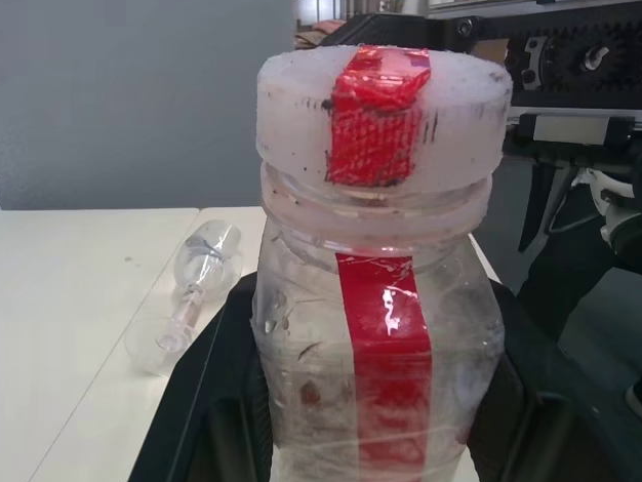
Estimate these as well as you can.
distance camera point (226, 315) 7.2 centimetres
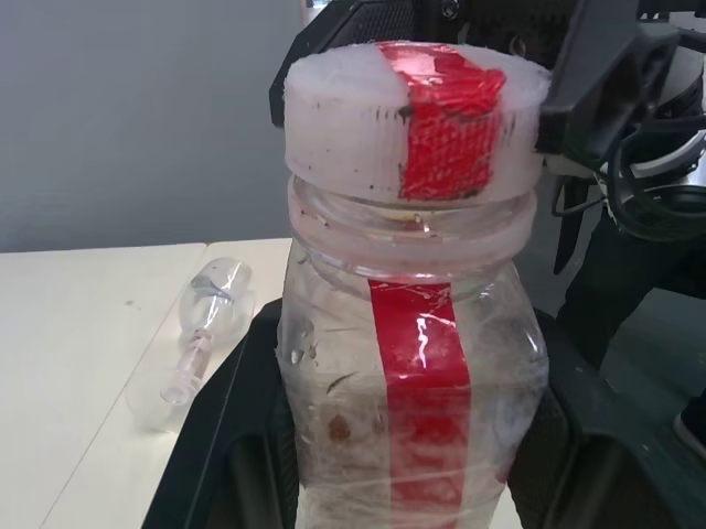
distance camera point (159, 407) 34.4 centimetres
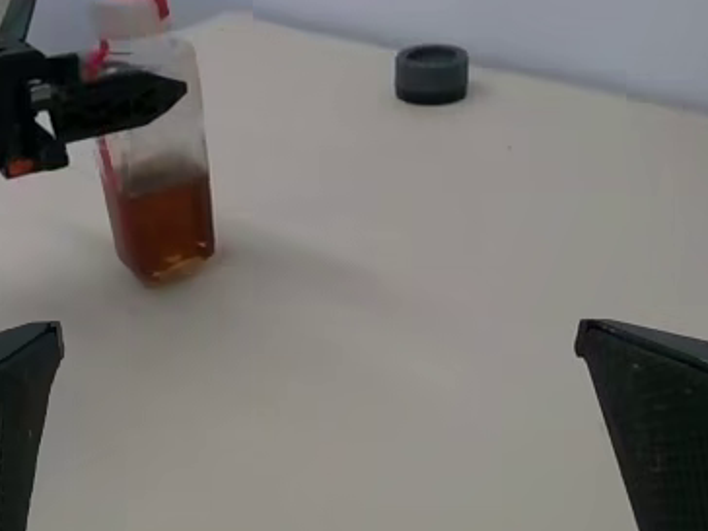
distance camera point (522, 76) 71.6 centimetres
